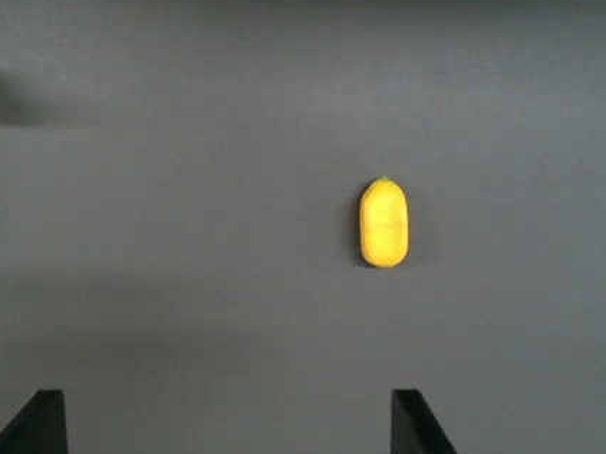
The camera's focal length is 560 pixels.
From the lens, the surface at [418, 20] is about 21.5 inches away.
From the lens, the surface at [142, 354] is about 22.8 inches away.
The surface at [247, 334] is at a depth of 22.9 inches.
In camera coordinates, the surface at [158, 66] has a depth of 21.1 inches.
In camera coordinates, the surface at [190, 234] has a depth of 22.2 inches.
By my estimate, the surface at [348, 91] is 21.7 inches from the camera.
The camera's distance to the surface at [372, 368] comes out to 23.5 inches.
